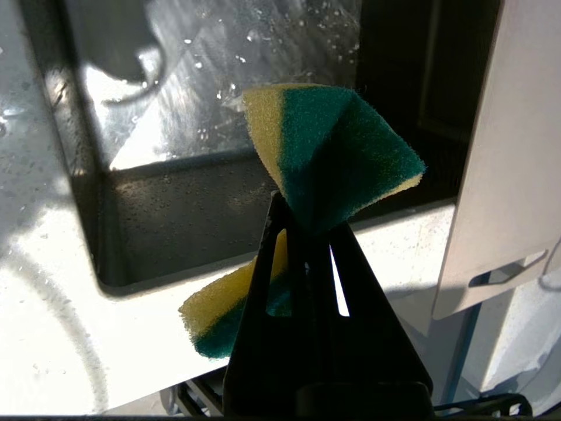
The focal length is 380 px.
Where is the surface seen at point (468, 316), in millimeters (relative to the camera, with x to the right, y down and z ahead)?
(301, 171, 610)

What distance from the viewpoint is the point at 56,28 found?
32.3 centimetres

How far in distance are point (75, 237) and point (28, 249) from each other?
0.026m

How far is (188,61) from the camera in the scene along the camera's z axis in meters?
0.426

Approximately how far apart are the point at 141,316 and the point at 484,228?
363 mm

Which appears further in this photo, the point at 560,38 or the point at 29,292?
the point at 560,38

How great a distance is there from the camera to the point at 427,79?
0.560 m

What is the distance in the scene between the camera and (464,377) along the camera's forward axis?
25.34 inches

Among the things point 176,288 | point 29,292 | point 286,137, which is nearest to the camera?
point 286,137

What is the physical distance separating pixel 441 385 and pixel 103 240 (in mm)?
663

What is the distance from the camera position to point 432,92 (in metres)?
0.562

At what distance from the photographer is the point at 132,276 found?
0.284 metres

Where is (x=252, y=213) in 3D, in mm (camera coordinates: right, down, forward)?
(-29, 3, 382)

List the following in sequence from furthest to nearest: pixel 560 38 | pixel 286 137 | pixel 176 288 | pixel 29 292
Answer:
1. pixel 560 38
2. pixel 176 288
3. pixel 29 292
4. pixel 286 137

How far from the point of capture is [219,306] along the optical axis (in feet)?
0.403

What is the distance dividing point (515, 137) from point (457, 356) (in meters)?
0.419

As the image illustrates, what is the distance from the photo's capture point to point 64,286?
239 mm

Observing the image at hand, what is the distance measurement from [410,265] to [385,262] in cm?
3.9

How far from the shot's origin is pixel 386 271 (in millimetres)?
375

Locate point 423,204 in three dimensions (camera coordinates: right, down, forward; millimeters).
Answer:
(142, -6, 381)

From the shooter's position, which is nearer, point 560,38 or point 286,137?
point 286,137

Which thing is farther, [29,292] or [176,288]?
[176,288]

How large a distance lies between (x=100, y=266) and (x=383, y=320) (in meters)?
0.242
